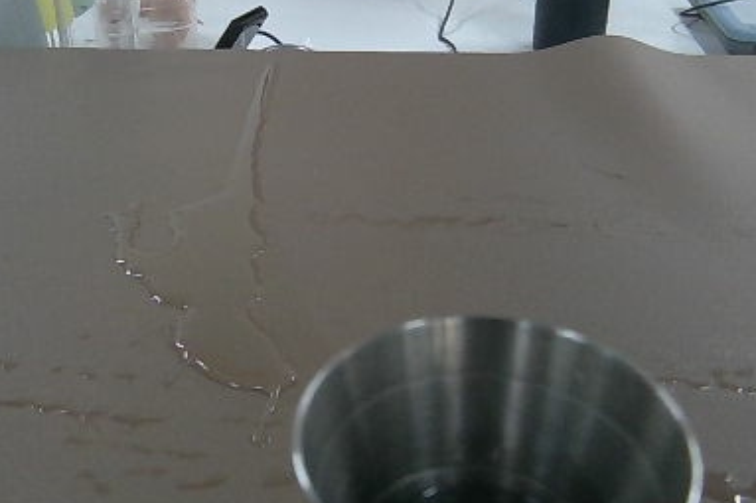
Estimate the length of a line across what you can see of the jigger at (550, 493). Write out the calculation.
True size ≈ 4.4 cm
Opposite edges: (302, 493), (699, 493)
Size in the image = 699 − 302 = 397 px
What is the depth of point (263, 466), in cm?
26.8
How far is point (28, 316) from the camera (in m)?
0.338
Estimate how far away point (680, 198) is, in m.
0.414
